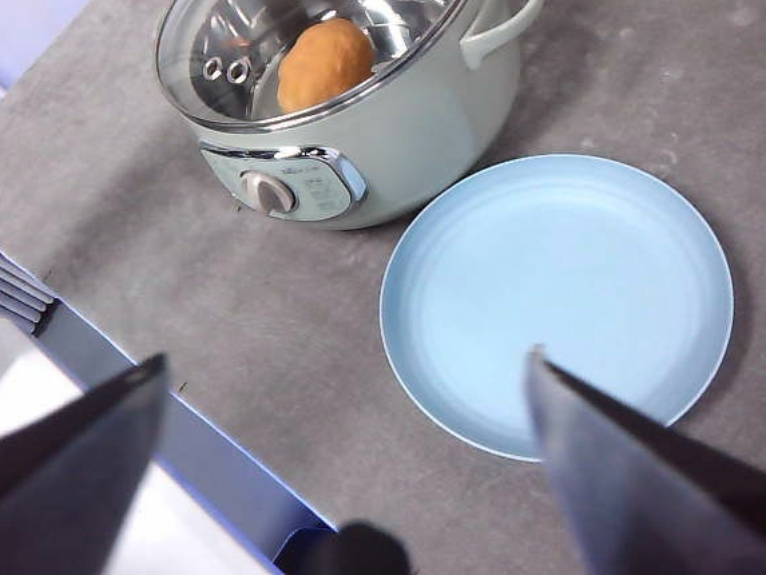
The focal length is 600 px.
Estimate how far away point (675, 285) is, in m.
0.35
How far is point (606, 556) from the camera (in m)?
0.10
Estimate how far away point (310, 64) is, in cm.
42.3
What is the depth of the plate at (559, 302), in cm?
34.2
